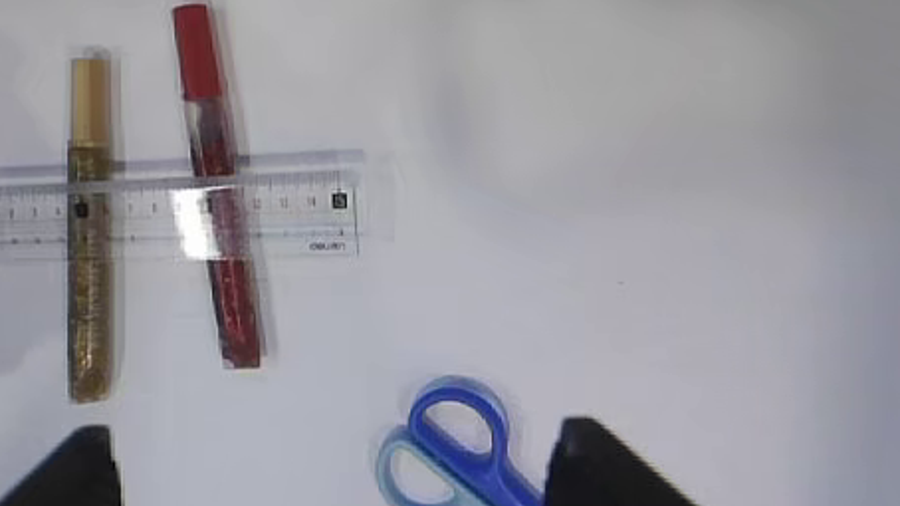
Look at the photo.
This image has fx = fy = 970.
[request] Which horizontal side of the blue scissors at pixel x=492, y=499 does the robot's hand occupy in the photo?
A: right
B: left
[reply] B
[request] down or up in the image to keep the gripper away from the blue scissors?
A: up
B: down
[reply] A
